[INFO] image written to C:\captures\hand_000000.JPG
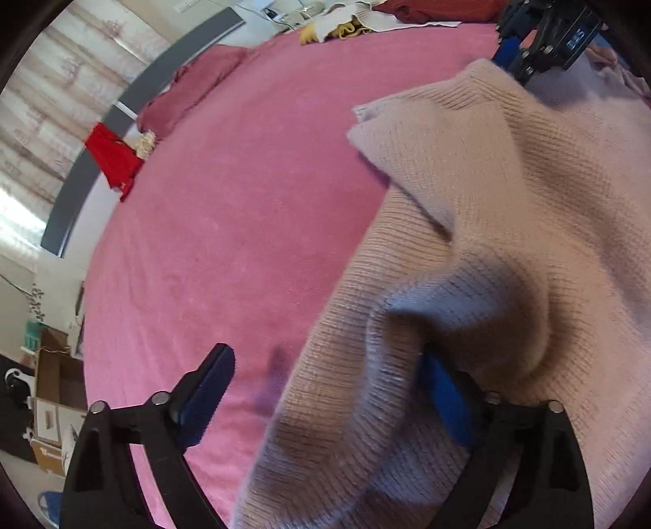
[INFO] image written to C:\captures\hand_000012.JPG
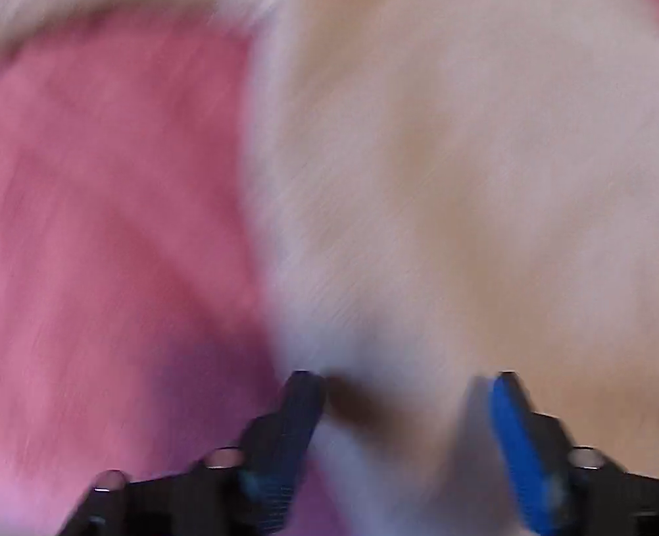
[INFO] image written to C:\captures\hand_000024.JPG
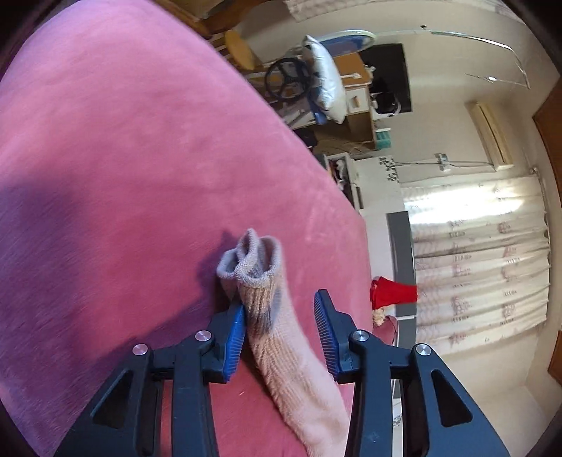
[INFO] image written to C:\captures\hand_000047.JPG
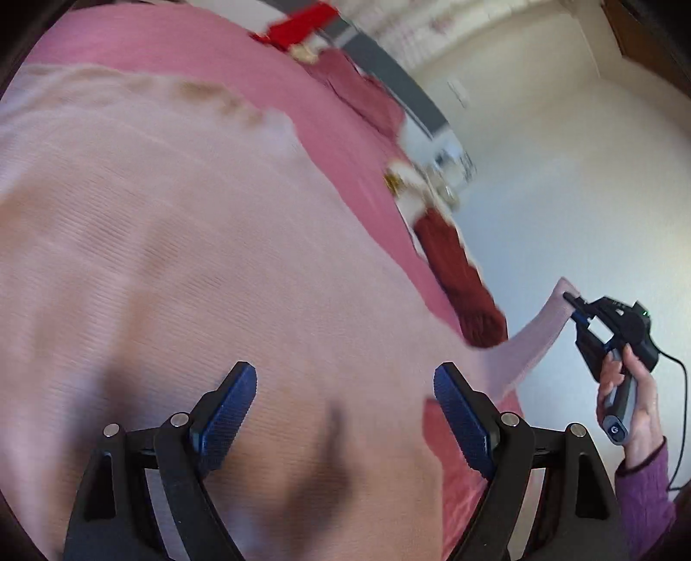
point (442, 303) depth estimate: 504 mm
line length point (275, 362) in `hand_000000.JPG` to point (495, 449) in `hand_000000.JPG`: 123 mm
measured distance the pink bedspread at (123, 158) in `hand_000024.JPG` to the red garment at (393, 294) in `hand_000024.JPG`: 1812 mm
